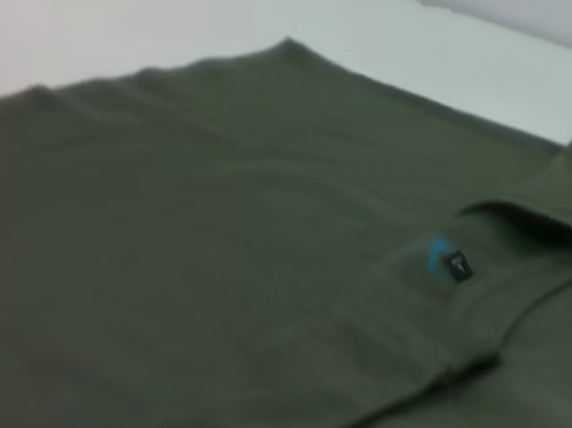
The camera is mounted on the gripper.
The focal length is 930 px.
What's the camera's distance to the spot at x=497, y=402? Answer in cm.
34.2 centimeters.

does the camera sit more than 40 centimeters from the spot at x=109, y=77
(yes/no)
Yes.

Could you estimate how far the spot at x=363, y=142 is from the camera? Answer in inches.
It's about 22.5 inches away.

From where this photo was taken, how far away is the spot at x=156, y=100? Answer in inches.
22.8 inches, roughly.

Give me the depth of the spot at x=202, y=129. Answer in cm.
Looks like 55.0 centimeters.

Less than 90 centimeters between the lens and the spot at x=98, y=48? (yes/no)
Yes.

